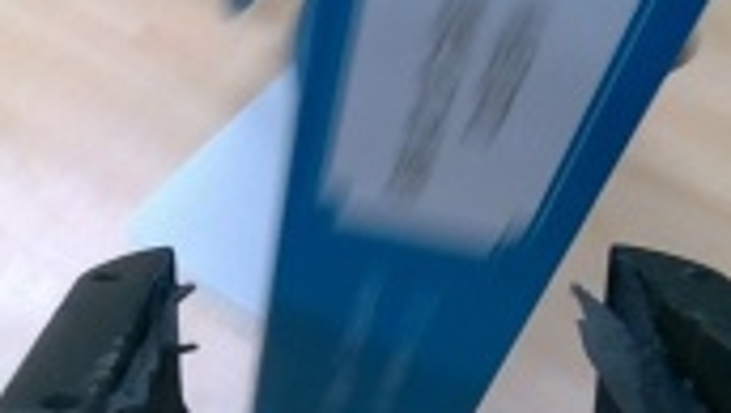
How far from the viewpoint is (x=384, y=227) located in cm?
10.2

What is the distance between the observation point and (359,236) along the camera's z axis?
4.05 inches

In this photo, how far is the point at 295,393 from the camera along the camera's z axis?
4.99 inches

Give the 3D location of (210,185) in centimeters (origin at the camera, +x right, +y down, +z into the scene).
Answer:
(-4.1, -0.5, 24.4)

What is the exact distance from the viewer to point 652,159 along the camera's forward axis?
278 mm

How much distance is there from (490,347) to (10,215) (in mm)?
157

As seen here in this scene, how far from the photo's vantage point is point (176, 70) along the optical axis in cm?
27.1

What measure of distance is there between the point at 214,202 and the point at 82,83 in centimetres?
5.8

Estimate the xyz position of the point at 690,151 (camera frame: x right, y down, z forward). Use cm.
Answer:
(9.6, -1.6, 28.3)

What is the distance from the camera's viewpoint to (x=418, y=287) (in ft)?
0.355

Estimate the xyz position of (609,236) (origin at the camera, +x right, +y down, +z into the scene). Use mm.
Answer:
(66, 8, 257)

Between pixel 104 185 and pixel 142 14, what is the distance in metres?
0.069

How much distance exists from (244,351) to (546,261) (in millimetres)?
125

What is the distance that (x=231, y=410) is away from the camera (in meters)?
0.205

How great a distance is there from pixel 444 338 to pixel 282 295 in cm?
2.1

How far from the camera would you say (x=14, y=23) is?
0.274 meters

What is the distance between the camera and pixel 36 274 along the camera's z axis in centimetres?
22.0
